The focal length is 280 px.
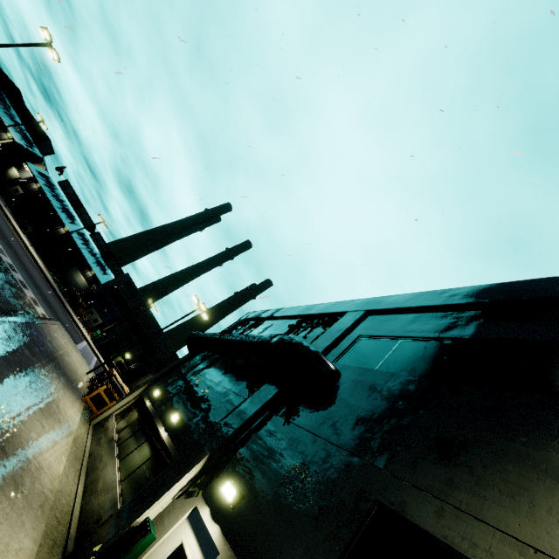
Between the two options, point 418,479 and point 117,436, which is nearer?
point 418,479

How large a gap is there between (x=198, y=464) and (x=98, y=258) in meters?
59.8

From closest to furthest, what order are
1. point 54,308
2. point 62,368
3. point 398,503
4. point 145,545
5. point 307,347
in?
1. point 398,503
2. point 145,545
3. point 307,347
4. point 62,368
5. point 54,308

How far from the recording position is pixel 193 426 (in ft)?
29.4

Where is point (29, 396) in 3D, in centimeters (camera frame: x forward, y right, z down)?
(873, -782, 367)

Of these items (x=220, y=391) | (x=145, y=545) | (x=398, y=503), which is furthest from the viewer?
(x=220, y=391)

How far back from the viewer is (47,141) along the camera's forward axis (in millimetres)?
50875

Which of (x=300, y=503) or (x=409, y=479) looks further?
(x=300, y=503)

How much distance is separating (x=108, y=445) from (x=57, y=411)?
230cm

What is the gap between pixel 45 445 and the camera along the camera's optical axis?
7.83 meters

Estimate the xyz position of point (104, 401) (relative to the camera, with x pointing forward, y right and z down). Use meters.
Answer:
(16.44, -10.30, 7.17)

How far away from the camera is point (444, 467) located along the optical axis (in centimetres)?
406

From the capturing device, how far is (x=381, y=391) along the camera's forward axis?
244 inches

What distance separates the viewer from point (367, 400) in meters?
6.16

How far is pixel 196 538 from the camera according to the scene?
16.7 feet

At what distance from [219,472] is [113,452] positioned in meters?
6.41

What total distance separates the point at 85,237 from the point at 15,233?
69.9 feet

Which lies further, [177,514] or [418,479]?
[177,514]

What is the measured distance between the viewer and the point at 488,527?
10.5ft

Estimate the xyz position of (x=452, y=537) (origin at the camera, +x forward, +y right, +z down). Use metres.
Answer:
(3.29, 2.03, 3.04)

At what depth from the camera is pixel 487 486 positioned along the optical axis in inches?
141

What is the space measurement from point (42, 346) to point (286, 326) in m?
12.0

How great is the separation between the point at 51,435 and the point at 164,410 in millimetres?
3717
